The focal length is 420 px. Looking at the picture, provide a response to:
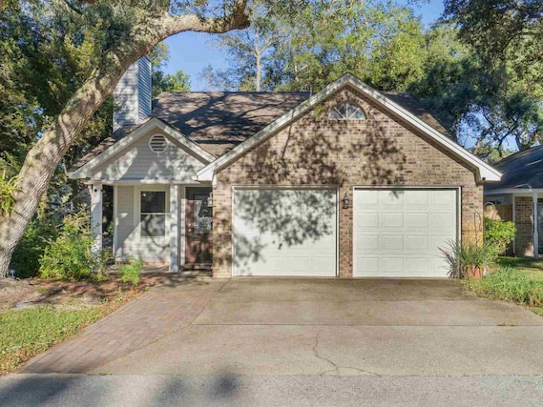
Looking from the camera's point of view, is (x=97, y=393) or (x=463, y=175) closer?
(x=97, y=393)

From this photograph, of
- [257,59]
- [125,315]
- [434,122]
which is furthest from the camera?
[257,59]

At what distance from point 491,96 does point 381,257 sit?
60.8 ft

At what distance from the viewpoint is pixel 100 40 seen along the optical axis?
1717 cm

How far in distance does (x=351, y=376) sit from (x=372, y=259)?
6481 mm

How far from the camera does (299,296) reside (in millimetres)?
8802

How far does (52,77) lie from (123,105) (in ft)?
10.9

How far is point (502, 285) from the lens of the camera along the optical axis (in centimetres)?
857

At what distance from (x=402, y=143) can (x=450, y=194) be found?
5.98 ft

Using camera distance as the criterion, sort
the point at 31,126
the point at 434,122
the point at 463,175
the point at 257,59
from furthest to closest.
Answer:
the point at 257,59
the point at 31,126
the point at 434,122
the point at 463,175

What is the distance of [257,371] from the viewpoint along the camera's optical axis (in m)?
4.82

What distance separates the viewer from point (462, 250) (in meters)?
10.5

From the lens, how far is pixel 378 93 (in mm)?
10492

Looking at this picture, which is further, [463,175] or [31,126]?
[31,126]

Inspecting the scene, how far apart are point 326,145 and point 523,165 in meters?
12.1

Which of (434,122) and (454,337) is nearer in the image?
(454,337)

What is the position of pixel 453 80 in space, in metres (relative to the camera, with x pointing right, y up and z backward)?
(10.85, 7.32, -25.04)

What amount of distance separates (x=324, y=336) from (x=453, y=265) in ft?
19.9

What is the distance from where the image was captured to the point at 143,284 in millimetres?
10083

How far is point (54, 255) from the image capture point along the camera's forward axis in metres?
10.2

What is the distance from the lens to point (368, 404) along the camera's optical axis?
4020mm

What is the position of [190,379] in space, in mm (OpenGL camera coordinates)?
(-876, -1910, -4614)

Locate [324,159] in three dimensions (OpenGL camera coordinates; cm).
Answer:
(138, 113, -1089)
